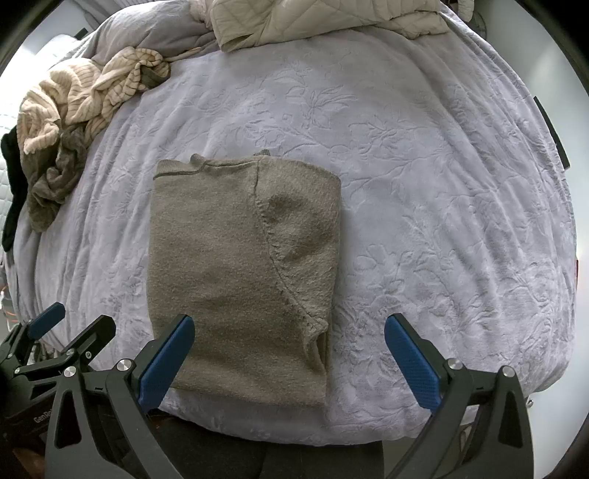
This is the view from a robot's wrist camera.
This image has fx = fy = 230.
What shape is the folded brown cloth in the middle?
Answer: roughly rectangular
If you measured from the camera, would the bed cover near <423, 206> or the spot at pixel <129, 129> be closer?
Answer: bed cover near <423, 206>
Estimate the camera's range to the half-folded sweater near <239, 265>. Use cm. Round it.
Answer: 23
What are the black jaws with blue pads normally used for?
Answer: gripping objects
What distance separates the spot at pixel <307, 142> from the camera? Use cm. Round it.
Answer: 28
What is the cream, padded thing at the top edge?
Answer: a quilted piece of fabric
